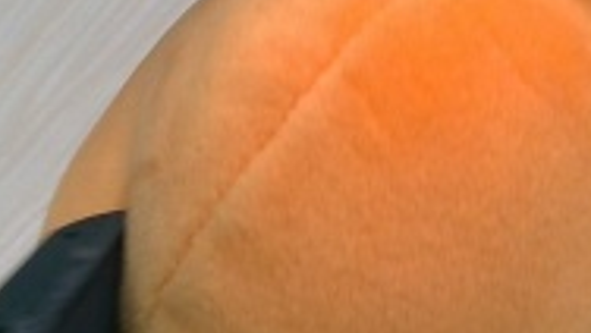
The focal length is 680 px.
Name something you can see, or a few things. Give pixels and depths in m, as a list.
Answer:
- stuffed toy [391, 259]: 0.072 m

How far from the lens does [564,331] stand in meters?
0.075

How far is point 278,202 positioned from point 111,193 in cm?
3.2

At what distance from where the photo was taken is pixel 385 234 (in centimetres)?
7.2

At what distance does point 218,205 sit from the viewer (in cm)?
7.4

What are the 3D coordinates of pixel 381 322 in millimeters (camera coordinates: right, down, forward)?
(9, 16, 71)

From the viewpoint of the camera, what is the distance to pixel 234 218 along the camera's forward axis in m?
0.073

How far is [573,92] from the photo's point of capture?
2.99 inches

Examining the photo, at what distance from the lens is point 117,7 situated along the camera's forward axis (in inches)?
12.57

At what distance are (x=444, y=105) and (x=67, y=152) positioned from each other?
0.651ft

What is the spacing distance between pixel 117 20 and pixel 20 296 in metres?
0.258

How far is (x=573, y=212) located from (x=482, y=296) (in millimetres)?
14

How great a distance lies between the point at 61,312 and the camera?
0.067 meters

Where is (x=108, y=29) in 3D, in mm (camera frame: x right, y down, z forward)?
(-82, -60, 306)

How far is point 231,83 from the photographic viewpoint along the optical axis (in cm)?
7.7
